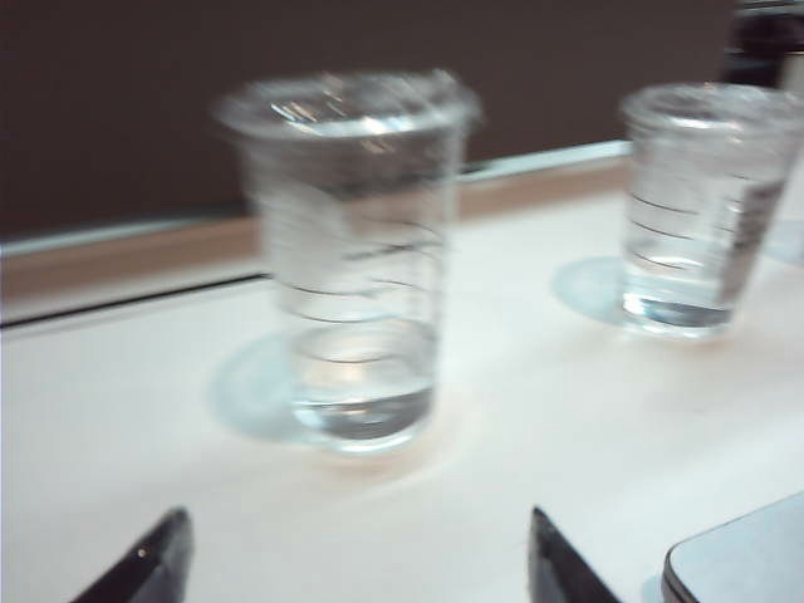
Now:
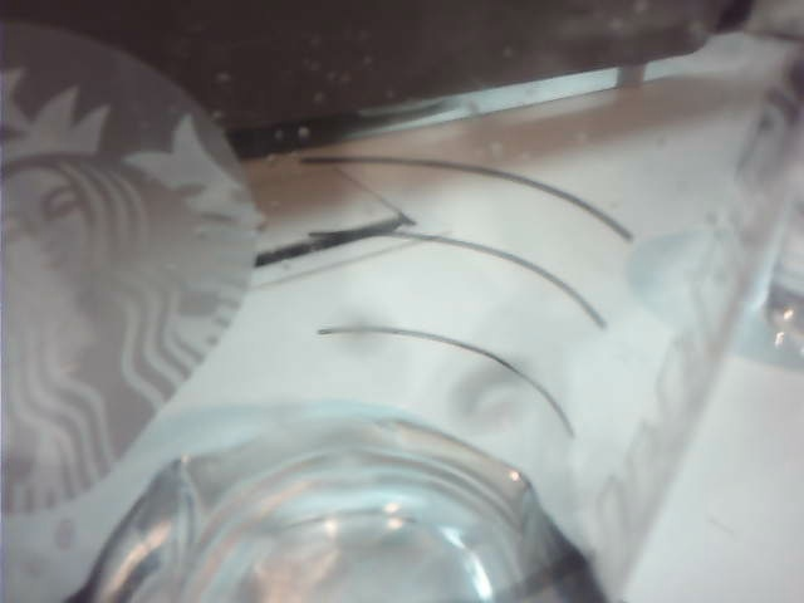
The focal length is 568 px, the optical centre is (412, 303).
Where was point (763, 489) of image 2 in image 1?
[572, 373]
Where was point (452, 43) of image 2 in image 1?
[484, 127]
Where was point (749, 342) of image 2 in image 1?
[609, 315]
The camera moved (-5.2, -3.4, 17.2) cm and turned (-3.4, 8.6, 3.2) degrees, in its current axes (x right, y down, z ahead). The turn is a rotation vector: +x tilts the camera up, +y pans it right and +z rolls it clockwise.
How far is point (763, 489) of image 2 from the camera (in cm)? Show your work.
Match in image 1: (572, 373)
Lens distortion: small
Without the rotation = (572, 373) rotated by (3.4, -8.6, -3.2) degrees = (485, 331)
Shift in x = 485 - 763 = -278 px
Pixels from centre = 485 - 412 = 73 px
Depth = (focal length × move right - pixels from centre × move ahead) / shift = (568 × (-5.2) - 73 × 17.2) / (-278) = (-2953.6 - 1255.6) / (-278) = -4209.2 / (-278) = 15.1 cm
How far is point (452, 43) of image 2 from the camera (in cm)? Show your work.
Match in image 1: (484, 127)
Lens distortion: small
Without the rotation = (484, 127) rotated by (3.4, -8.6, -3.2) degrees = (388, 89)
Shift in x = 388 - 452 = -64 px
Pixels from centre = 388 - 412 = -24 px
Depth = (focal length × move right - pixels from centre × move ahead) / shift = (568 × (-5.2) - (-24) × 17.2) / (-64) = (-2953.6 - (-412.8)) / (-64) = -2540.8 / (-64) = 39.7 cm
